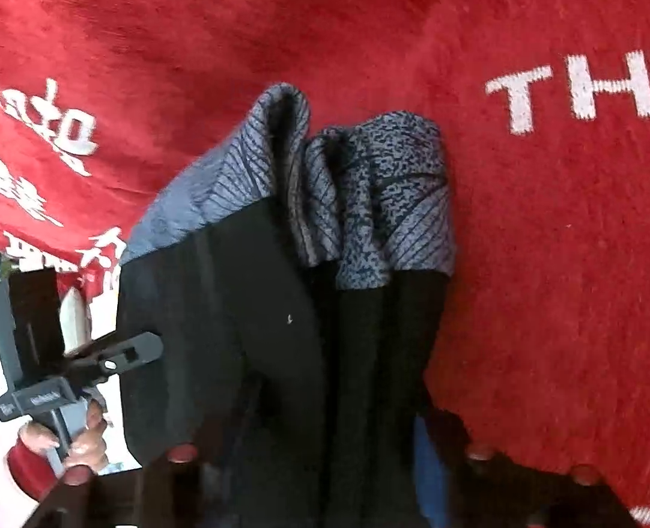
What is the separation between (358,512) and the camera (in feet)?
0.320

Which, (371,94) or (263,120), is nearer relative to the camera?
(263,120)

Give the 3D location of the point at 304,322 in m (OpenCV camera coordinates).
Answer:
(-0.006, 0.017, 0.105)

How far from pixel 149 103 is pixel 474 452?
0.268m

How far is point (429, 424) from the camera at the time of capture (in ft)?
0.295

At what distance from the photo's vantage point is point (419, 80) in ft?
0.505

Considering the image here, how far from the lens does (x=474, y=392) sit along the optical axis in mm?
125

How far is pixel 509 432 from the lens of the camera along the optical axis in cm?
11.0

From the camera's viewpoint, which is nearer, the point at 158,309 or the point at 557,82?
the point at 557,82

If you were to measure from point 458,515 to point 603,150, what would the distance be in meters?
0.117

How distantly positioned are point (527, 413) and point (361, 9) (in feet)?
0.591

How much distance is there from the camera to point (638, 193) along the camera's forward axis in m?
0.084

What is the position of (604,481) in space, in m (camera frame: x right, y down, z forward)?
(0.065, 0.049, 0.056)

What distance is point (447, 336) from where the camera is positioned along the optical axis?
13.7 centimetres

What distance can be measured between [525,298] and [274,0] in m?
0.161

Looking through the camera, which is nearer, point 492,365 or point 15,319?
point 492,365

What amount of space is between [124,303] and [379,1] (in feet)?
0.734

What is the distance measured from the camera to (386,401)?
0.345 ft

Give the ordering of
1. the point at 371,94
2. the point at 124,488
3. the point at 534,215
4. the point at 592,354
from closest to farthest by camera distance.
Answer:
the point at 124,488, the point at 592,354, the point at 534,215, the point at 371,94

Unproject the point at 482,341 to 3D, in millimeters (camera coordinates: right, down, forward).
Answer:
(58, 28, 125)

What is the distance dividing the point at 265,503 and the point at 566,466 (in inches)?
4.09

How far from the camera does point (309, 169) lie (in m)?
0.110

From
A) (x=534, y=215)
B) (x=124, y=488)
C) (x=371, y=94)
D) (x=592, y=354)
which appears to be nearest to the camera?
(x=124, y=488)
